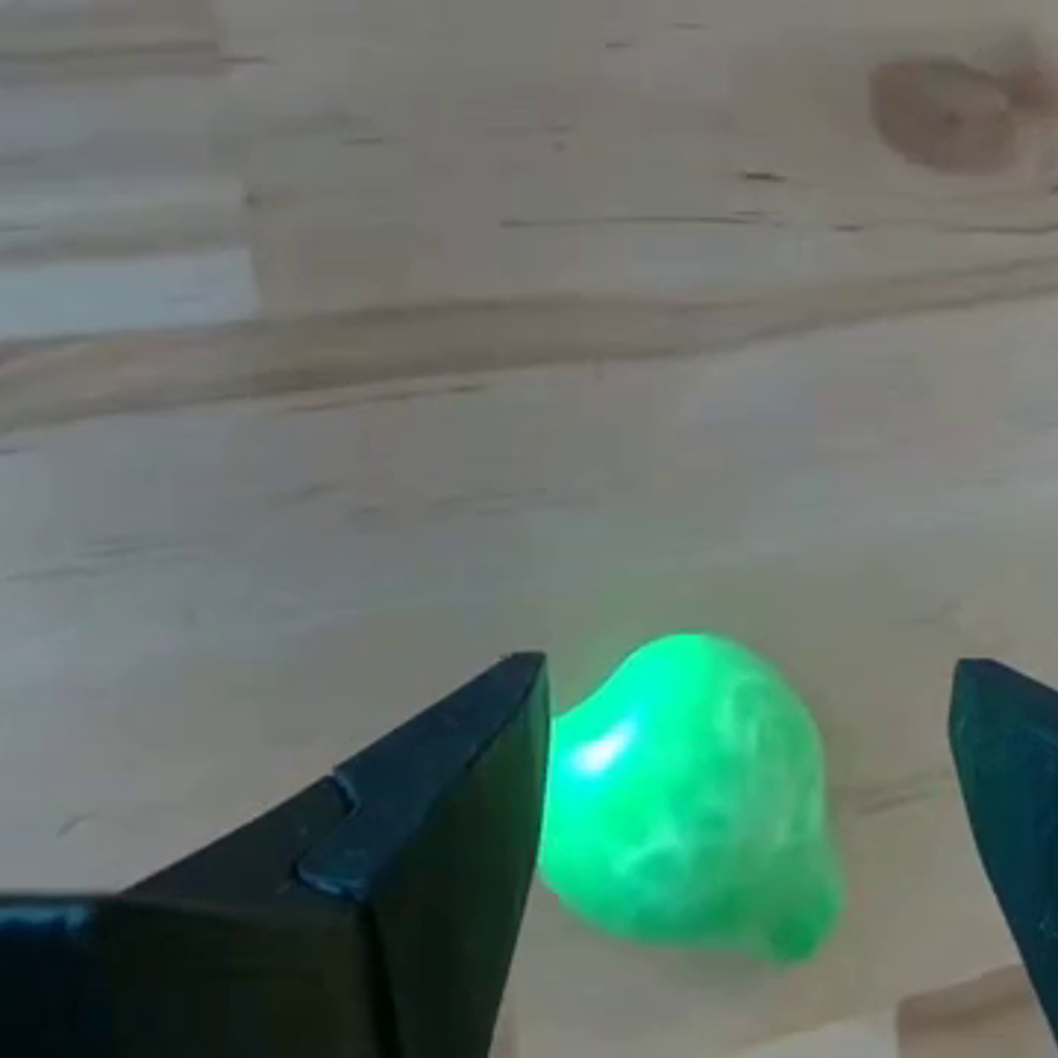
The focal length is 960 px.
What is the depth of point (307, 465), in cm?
12.9
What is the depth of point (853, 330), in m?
0.148
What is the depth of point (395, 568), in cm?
13.5
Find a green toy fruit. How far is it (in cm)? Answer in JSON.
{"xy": [689, 853], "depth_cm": 13.3}
